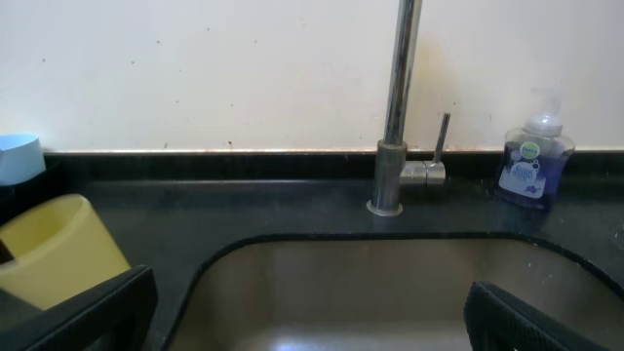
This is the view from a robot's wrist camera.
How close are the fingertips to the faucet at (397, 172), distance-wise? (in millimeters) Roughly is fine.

roughly 326 mm

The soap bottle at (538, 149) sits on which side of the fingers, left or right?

That's right.

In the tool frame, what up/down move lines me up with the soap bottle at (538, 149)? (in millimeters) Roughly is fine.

You'd move 89 mm down.

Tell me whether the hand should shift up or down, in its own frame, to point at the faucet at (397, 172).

It's down.

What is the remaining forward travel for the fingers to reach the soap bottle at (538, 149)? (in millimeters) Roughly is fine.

Roughly 324 mm ahead of the tips.

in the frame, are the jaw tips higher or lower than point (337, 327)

In the frame, the jaw tips appear higher than point (337, 327).

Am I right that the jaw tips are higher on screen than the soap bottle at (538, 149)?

No.

